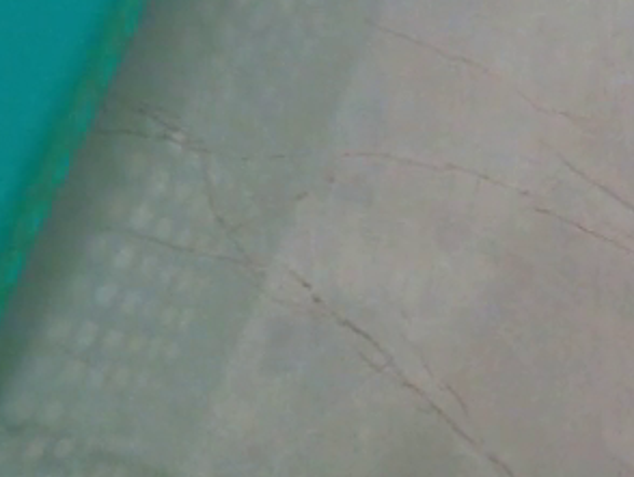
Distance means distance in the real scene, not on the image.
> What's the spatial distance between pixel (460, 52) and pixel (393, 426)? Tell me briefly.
Around 3.2 inches, point to point.
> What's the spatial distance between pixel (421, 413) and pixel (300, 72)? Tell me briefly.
Around 3.1 inches, point to point.
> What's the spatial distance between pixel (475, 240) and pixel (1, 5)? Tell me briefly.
Around 4.3 inches, point to point.
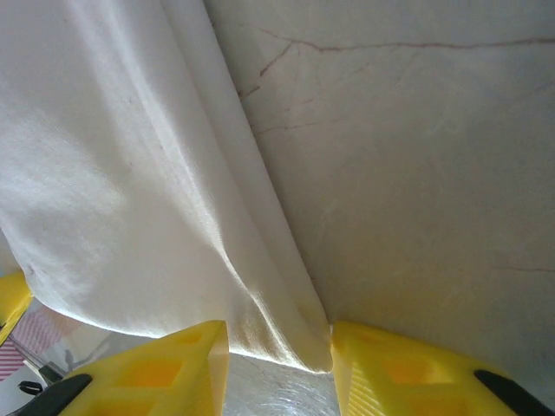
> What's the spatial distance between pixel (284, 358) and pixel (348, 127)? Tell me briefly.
Around 2.4 inches, point to point.
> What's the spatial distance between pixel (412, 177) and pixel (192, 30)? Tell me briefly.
Around 2.0 inches, point to point.
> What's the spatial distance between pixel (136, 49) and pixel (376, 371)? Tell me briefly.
Around 3.2 inches, point to point.
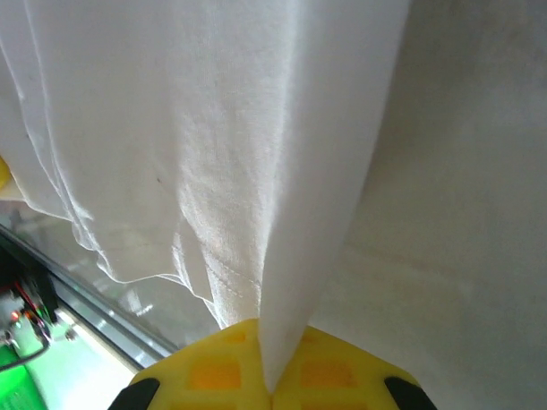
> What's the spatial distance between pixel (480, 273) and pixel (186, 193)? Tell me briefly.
Around 3.8 inches, point to point.
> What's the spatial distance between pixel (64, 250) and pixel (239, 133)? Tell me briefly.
Around 8.6 inches, point to point.
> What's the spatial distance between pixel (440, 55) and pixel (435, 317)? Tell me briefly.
Around 2.4 inches, point to point.
